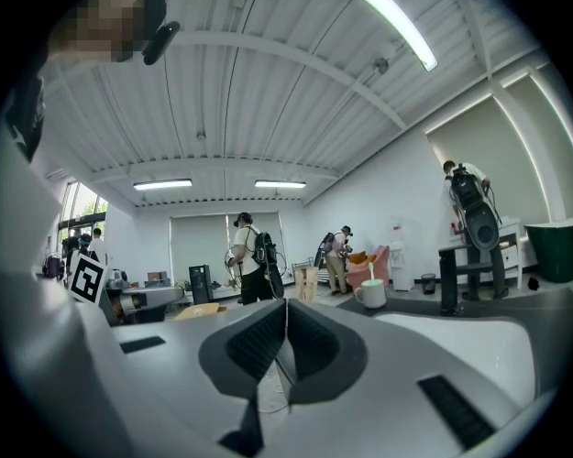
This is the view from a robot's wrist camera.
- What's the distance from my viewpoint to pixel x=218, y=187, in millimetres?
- roughly 3223 millimetres
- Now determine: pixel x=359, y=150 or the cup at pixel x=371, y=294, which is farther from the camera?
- pixel x=359, y=150
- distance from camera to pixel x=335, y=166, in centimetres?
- roughly 312.7 centimetres
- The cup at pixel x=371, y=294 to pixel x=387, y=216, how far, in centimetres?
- roughly 269.6 centimetres
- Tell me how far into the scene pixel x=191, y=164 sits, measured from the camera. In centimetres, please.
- roughly 203.9 centimetres
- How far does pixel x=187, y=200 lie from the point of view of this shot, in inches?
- roughly 136.0 inches
